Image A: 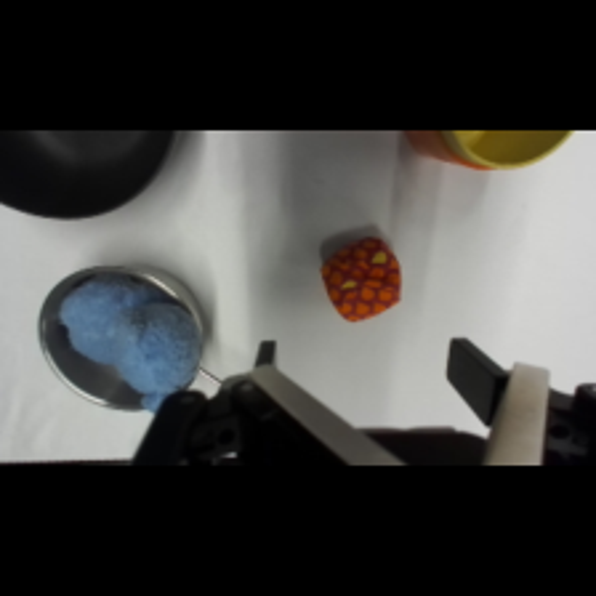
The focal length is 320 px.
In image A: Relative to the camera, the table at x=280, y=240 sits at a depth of 28.9 cm.
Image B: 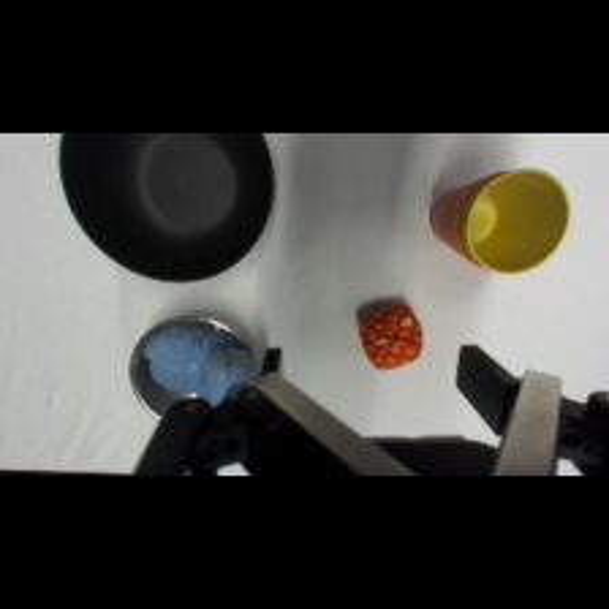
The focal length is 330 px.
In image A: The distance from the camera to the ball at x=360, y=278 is 24.6 cm.
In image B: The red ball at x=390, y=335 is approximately 6.3 cm in width.
